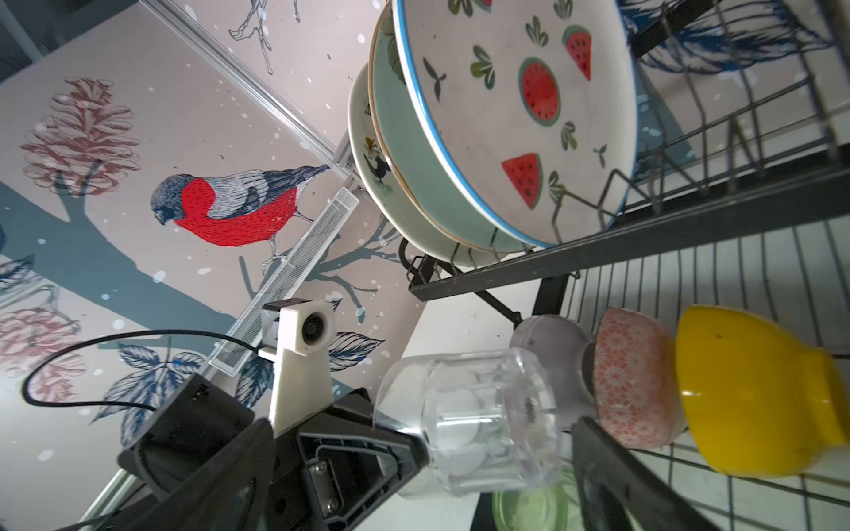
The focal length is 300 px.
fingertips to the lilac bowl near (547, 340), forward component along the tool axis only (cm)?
Around 17 centimetres to go.
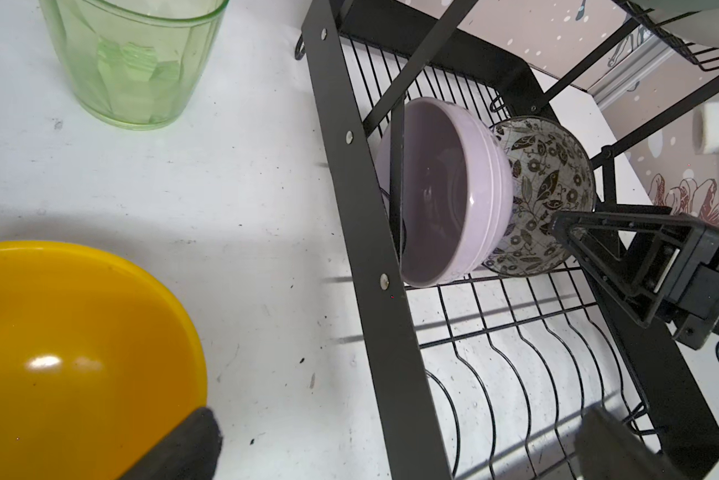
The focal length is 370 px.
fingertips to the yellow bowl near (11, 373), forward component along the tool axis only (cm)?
Around 5 centimetres to go.
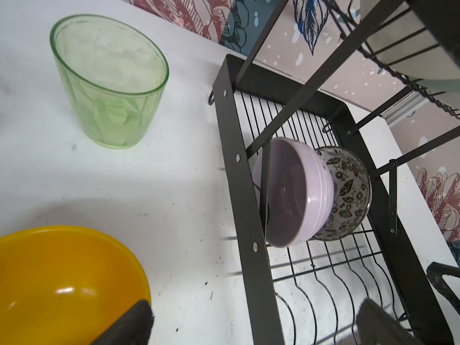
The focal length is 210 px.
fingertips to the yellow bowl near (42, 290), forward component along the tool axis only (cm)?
Around 5 centimetres to go.
